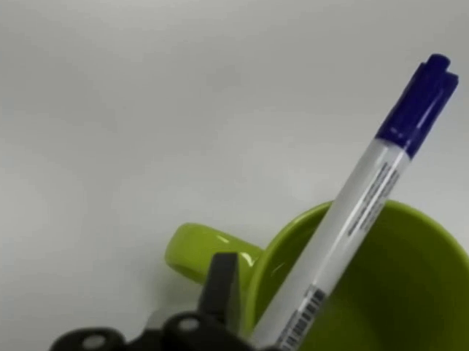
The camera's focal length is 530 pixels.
The blue cap width?
Somewhere near 1.4 cm.

Can you measure the blue cap at x=417, y=105 to the white pen at x=329, y=245?
I get 5.6 cm.

